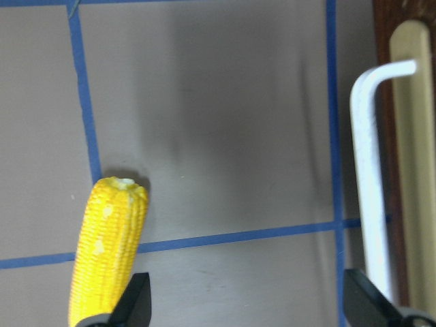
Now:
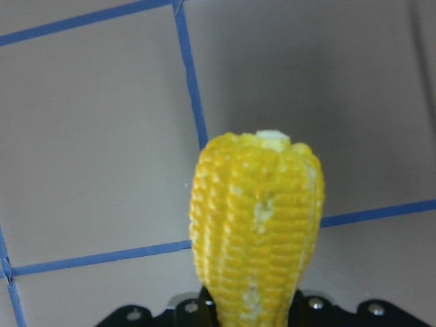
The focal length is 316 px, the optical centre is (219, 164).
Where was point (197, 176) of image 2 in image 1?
moved
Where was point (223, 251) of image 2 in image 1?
moved
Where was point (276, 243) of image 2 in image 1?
moved
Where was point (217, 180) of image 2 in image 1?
moved
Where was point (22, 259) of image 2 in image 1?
out of view
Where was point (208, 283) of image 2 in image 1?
moved
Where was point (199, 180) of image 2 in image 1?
moved
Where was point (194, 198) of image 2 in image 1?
moved
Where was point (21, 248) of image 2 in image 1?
out of view
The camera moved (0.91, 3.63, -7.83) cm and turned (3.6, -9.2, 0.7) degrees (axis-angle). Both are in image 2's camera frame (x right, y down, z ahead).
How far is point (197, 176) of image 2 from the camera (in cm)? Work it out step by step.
Same point in image 1: it moved, so can't triangulate
Estimated depth ~ 13.1 cm
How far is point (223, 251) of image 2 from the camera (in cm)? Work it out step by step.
Same point in image 1: it moved, so can't triangulate
Estimated depth ~ 11.3 cm
